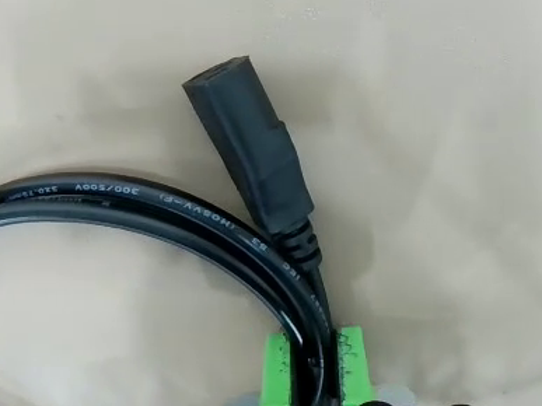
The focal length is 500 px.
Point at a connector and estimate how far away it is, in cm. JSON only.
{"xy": [230, 101], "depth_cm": 11.4}
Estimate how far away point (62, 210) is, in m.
0.127
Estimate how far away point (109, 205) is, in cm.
12.9
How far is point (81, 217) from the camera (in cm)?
12.9
